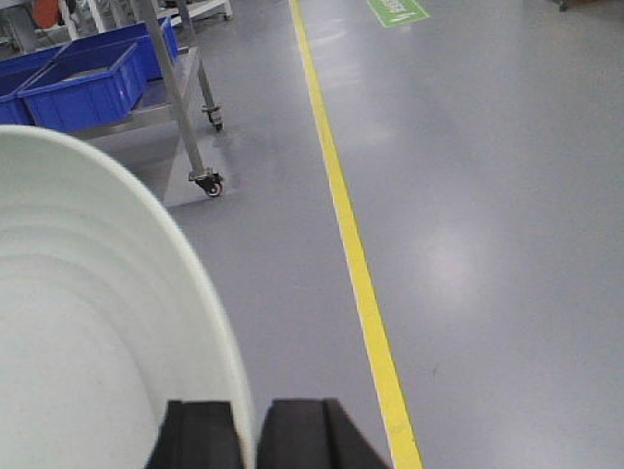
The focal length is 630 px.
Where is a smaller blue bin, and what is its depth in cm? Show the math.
Position in the image: (90, 89)
Opposite edges: (26, 103), (144, 76)
Apparent span = √((144 - 26)² + (103 - 76)²) = 121 px
Actual span ≈ 46.2 cm
Depth = focal length · actual span / apparent span = 630 · 46.2 / 121 = 240.5 cm
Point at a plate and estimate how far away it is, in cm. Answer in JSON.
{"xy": [33, 306], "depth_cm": 22.3}
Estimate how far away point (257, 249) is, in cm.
211.2
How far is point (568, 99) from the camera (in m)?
2.397
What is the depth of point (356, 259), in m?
1.902
